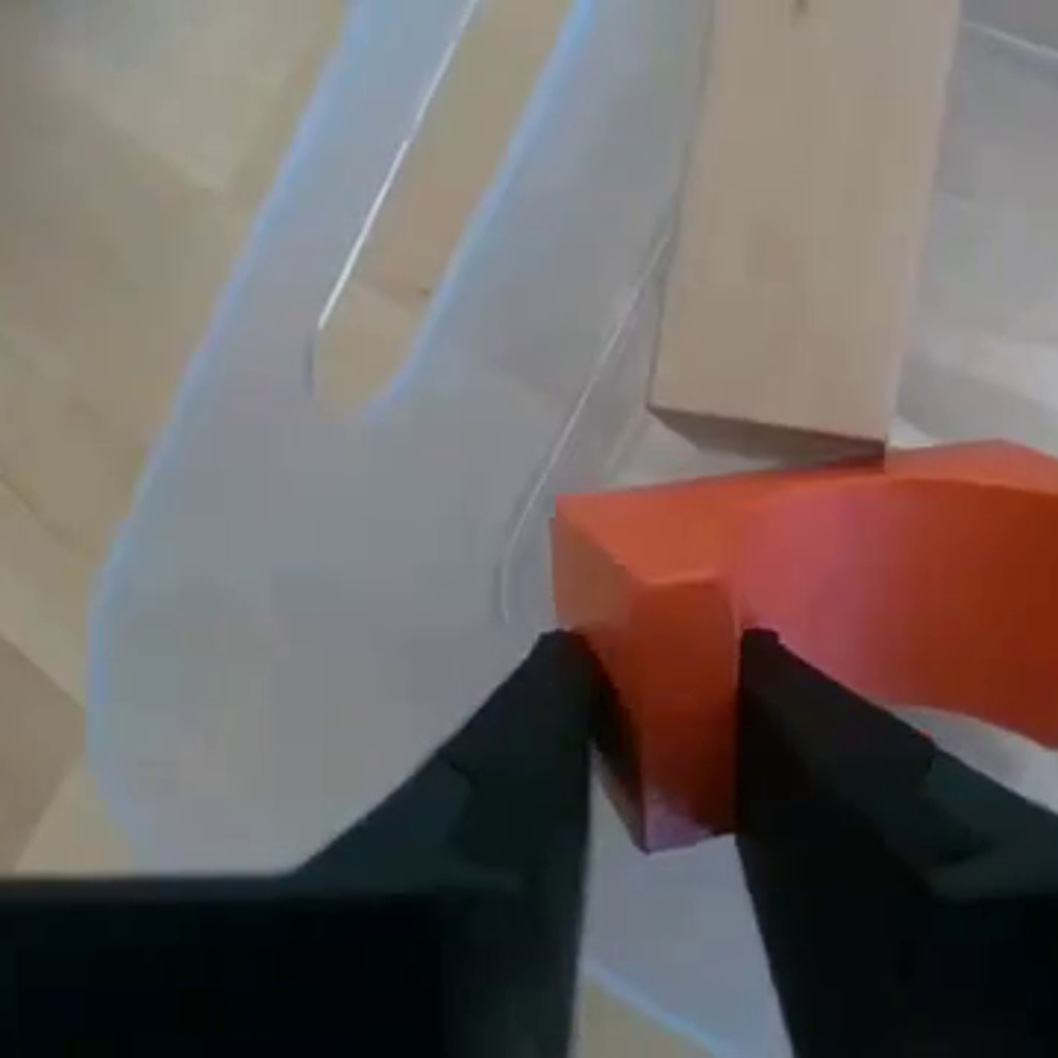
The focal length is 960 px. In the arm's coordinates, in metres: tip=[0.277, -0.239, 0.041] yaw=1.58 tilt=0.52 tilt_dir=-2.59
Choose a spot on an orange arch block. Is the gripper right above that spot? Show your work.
Orange arch block: pixel (950, 568)
Going straight down, the gripper lands at: (646, 689)
Offset right in the picture ~ 0.033 m
Offset up in the picture ~ 0.014 m
Picture right, in the arm's axes = (cos(yaw), sin(yaw)) = (cos(1.58), sin(1.58)) = (-0.009, 1.000)
Picture up, in the arm's axes = (-sin(yaw), cos(yaw)) = (-1.000, -0.009)
Move = offset right * picture right + offset up * picture up = 0.033 * (-0.009, 1.000) + 0.014 * (-1.000, -0.009) = (-0.014, 0.033) m
Goal = tip + move = (0.277, -0.239) + (-0.014, 0.033) = (0.263, -0.206) m
Length of the move = sqrt((-0.014)**2 + 0.033**2) = 0.036 m
Lined up (within 0.02 m)? 0.036 >= 0.02, so no
